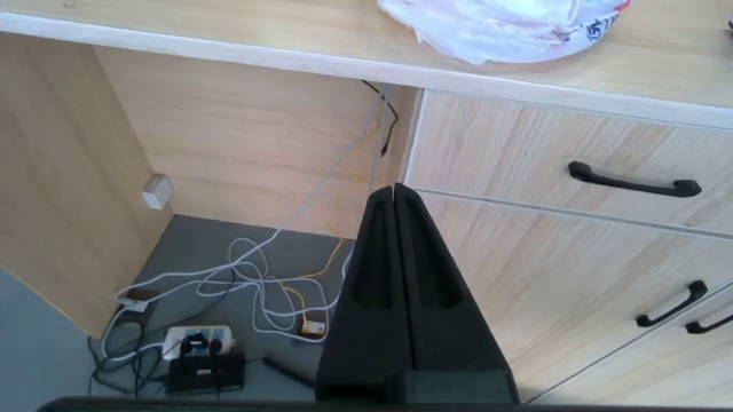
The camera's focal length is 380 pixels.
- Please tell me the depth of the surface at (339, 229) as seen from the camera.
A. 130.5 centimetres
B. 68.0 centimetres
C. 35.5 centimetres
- A. 130.5 centimetres
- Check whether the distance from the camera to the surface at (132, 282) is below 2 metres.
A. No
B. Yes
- B. Yes
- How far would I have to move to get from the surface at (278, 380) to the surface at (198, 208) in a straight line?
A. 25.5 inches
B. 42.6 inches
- A. 25.5 inches
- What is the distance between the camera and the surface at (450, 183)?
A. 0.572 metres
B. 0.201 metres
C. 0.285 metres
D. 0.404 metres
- D. 0.404 metres
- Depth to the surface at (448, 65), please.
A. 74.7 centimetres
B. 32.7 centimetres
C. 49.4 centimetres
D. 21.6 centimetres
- B. 32.7 centimetres
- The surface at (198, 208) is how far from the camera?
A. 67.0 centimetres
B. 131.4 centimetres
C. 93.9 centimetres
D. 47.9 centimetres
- B. 131.4 centimetres
